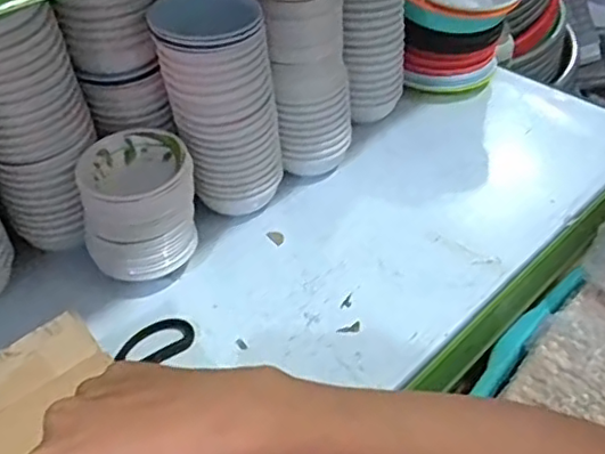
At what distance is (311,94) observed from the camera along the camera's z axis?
61.7 cm

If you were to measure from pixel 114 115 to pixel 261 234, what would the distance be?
16.9 centimetres

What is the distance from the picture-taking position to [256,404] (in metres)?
0.314

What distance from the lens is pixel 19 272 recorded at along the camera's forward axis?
0.599 m

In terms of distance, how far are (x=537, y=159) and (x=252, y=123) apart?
31.8 cm

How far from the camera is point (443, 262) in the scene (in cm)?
60.2

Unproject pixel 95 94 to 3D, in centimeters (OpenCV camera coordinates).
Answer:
(-17.3, -11.1, 56.4)

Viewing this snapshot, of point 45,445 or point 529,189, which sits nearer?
point 45,445

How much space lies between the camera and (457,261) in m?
0.600

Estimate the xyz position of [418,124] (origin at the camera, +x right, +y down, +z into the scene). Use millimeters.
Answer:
(135, -118, 769)

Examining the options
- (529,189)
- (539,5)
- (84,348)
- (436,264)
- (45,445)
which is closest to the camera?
(45,445)

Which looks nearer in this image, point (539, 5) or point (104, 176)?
point (104, 176)

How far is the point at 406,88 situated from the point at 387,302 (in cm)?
31.9

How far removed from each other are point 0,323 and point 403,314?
0.334 m

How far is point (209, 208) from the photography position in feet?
2.105

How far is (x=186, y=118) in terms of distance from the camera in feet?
1.872

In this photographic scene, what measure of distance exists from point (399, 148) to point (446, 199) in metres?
0.096

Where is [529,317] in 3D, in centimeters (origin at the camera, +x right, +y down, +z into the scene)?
(22.0, 8.7, 65.1)

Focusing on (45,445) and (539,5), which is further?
(539,5)

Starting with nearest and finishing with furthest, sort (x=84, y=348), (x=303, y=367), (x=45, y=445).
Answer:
(x=45, y=445), (x=84, y=348), (x=303, y=367)

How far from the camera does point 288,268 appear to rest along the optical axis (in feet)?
1.980

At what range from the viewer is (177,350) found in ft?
1.758

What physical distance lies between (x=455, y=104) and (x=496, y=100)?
4.8 cm
